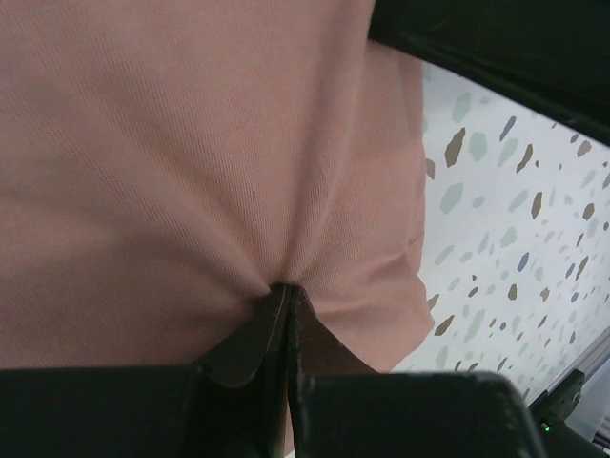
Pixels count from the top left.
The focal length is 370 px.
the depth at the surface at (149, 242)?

roughly 9.9 cm

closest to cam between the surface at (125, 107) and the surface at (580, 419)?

the surface at (125, 107)

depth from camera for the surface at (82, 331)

roughly 9.9 cm

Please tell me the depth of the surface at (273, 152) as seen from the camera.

roughly 11.0 cm

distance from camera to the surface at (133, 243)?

roughly 9.8 cm

